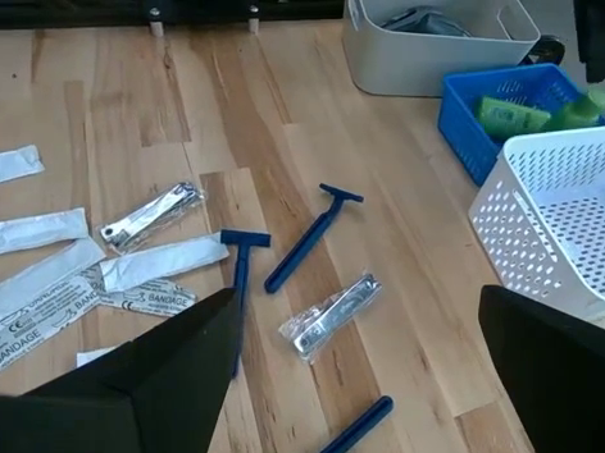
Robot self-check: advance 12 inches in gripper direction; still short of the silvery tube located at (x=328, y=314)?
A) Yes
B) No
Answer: B
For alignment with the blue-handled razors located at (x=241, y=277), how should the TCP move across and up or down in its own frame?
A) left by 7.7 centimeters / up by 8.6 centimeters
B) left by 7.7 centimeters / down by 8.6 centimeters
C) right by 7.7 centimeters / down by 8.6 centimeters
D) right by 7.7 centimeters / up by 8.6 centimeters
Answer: B
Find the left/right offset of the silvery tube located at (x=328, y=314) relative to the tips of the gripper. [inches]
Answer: left by 0.5 inches
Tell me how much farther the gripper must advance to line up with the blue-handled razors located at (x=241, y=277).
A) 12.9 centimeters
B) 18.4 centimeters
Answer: B
